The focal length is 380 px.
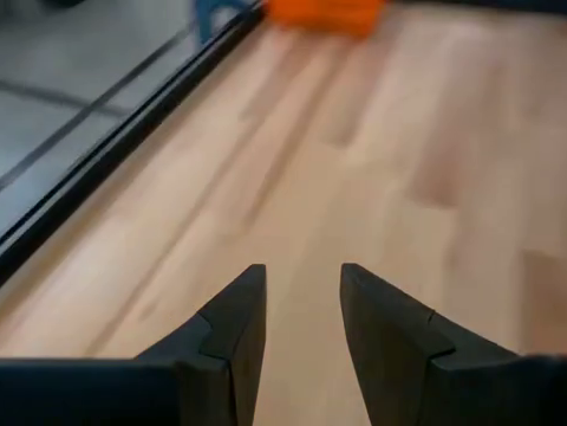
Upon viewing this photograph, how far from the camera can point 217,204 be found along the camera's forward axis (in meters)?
0.300

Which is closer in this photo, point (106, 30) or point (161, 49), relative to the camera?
point (161, 49)

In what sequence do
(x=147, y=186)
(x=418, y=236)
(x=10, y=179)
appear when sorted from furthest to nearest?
(x=10, y=179), (x=147, y=186), (x=418, y=236)

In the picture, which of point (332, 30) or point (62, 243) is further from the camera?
point (332, 30)

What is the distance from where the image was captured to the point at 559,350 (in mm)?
218

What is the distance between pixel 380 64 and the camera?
430mm

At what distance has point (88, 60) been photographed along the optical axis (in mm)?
2269

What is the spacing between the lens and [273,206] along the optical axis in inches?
11.70

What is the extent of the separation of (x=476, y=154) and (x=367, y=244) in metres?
0.139

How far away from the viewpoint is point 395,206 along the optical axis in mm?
293

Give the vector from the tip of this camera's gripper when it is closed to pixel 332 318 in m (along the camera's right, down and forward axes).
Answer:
(0.023, 0.045, 0.125)

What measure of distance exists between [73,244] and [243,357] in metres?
0.259

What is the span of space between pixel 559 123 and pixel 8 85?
2.614 metres

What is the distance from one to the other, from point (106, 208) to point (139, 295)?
3.55 inches

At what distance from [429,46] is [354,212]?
0.280 m

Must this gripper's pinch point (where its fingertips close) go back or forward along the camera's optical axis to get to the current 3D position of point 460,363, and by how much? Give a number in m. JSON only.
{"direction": "back", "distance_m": 0.054}

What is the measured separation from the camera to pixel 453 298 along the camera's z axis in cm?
24.1

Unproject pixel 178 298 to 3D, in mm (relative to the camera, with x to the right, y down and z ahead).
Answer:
(-68, 56, 247)

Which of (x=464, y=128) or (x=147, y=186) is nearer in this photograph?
(x=147, y=186)

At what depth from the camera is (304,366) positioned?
216 millimetres

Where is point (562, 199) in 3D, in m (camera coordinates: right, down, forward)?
(0.210, -0.010, 0.291)

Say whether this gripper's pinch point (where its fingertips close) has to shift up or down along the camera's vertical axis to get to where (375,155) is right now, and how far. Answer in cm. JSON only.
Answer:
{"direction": "up", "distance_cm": 6.9}

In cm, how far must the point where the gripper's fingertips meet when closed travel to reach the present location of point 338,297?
14.1

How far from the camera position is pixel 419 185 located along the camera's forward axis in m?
0.306

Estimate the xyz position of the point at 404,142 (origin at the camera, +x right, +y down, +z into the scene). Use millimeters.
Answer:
(107, -62, 341)

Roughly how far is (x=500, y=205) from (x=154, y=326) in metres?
0.261

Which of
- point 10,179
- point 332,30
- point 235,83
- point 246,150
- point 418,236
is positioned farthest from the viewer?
point 10,179
